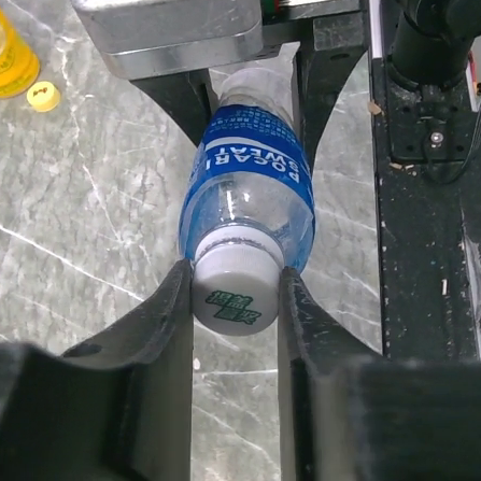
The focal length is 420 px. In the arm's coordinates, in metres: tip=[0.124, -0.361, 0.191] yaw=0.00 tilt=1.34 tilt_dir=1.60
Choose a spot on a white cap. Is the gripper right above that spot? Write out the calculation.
White cap: pixel (232, 296)
Going straight down, the gripper lands at: (243, 275)
Error right in the image ≈ 0.000 m
Error up in the image ≈ -0.012 m
Image right, in the arm's axes = (cos(yaw), sin(yaw)) = (cos(0.00), sin(0.00)) = (1.000, 0.000)
Image up, in the arm's axes = (-sin(yaw), cos(yaw)) = (0.000, 1.000)
Move = error right · image right + error up · image up = 0.000 · (1.000, 0.000) + (-0.012) · (0.000, 1.000) = (0.000, -0.012) m
Target = tip + move = (0.124, -0.361) + (0.000, -0.012) = (0.124, -0.373) m
Distance to move = √(0.000² + (-0.012)²) = 0.012 m
Lined up (within 0.02 m)? 0.012 < 0.02, so yes
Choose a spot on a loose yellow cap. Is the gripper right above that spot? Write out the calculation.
Loose yellow cap: pixel (44, 97)
Going straight down, the gripper lands at: (243, 275)
Error right in the image ≈ -0.234 m
Error up in the image ≈ 0.249 m
Image right, in the arm's axes = (cos(yaw), sin(yaw)) = (cos(0.00), sin(0.00)) = (1.000, 0.000)
Image up, in the arm's axes = (-sin(yaw), cos(yaw)) = (0.000, 1.000)
Move = error right · image right + error up · image up = -0.234 · (1.000, 0.000) + 0.249 · (0.000, 1.000) = (-0.234, 0.249) m
Target = tip + move = (0.124, -0.361) + (-0.234, 0.249) = (-0.110, -0.112) m
Distance to move = √((-0.234)² + 0.249²) = 0.342 m
Lined up (within 0.02 m)? 0.342 ≥ 0.02, so no
